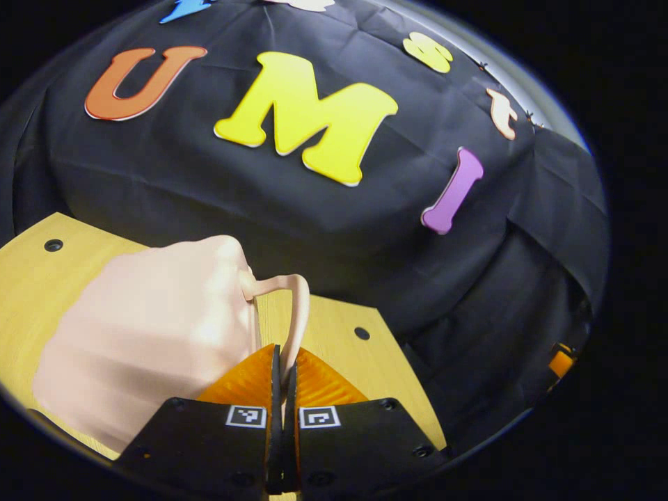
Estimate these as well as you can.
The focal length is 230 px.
<question>Can you tell me whether the surface at 436,260 or the surface at 325,165 is closer to the camera?</question>
<answer>The surface at 325,165</answer>
<question>Can you tell me whether the surface at 283,185 or the surface at 257,390 is closer to the camera?</question>
<answer>The surface at 257,390</answer>
<question>Can you tell me whether the surface at 342,293 or the surface at 417,315 is closer to the camera?</question>
<answer>The surface at 342,293</answer>
